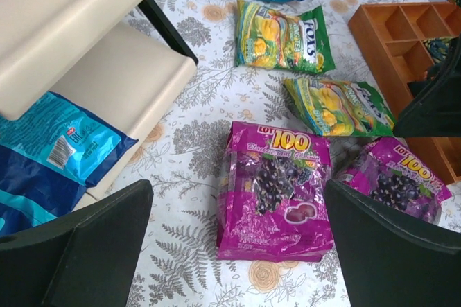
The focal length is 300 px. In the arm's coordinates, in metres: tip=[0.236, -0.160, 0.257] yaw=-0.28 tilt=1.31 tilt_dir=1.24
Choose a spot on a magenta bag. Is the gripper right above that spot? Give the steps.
Magenta bag: at (274, 226)
Going straight down, the gripper lands at: (198, 241)
Error right in the picture: about 0.079 m
Error up in the picture: about 0.011 m
Picture right, in the arm's axes = (cos(yaw), sin(yaw)) = (cos(-0.28), sin(-0.28)) = (0.961, -0.276)
Picture up, in the arm's axes = (-sin(yaw), cos(yaw)) = (0.276, 0.961)
Move = error right * picture right + error up * picture up = 0.079 * (0.961, -0.276) + 0.011 * (0.276, 0.961) = (0.079, -0.011) m
Goal = tip + move = (0.236, -0.160) + (0.079, -0.011) = (0.315, -0.171) m
Distance to move = sqrt(0.079^2 + (-0.011)^2) = 0.080 m
Lined up (within 0.02 m)? 0.080 >= 0.02, so no
